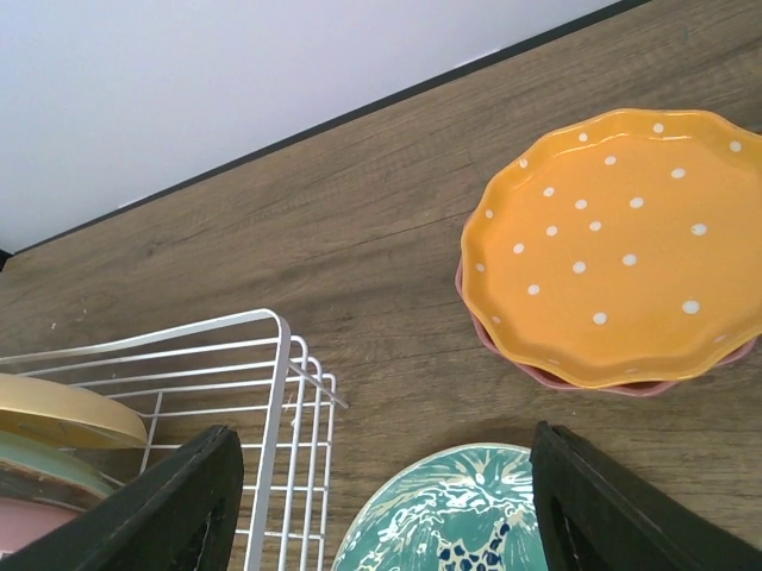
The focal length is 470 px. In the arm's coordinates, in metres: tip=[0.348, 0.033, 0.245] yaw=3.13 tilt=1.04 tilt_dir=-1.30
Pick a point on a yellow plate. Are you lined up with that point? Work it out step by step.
Yellow plate: at (43, 411)
Where the gripper would land if lowered straight down: (552, 523)
Offset right in the image ≈ -0.304 m
Offset up in the image ≈ 0.065 m
Image right, in the arm's axes = (cos(yaw), sin(yaw)) = (cos(3.13), sin(3.13)) = (-1.000, 0.012)
Image up, in the arm's axes = (-sin(yaw), cos(yaw)) = (-0.012, -1.000)
Move = offset right * image right + offset up * image up = -0.304 * (-1.000, 0.012) + 0.065 * (-0.012, -1.000) = (0.303, -0.069) m
New position = tip + move = (0.348, 0.033) + (0.303, -0.069) = (0.651, -0.036) m
Length of the move = sqrt(0.303^2 + (-0.069)^2) = 0.311 m
Lined up (within 0.02 m)? 0.311 >= 0.02, so no
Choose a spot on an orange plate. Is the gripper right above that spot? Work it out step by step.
Orange plate: at (612, 244)
Where the gripper would land if lowered straight down: (552, 523)
Offset right in the image ≈ 0.069 m
Offset up in the image ≈ 0.158 m
Image right, in the arm's axes = (cos(yaw), sin(yaw)) = (cos(3.13), sin(3.13)) = (-1.000, 0.012)
Image up, in the arm's axes = (-sin(yaw), cos(yaw)) = (-0.012, -1.000)
Move = offset right * image right + offset up * image up = 0.069 * (-1.000, 0.012) + 0.158 * (-0.012, -1.000) = (-0.071, -0.157) m
New position = tip + move = (0.348, 0.033) + (-0.071, -0.157) = (0.277, -0.124) m
Length of the move = sqrt((-0.071)^2 + (-0.157)^2) = 0.172 m
Lined up (within 0.02 m)? 0.172 >= 0.02, so no
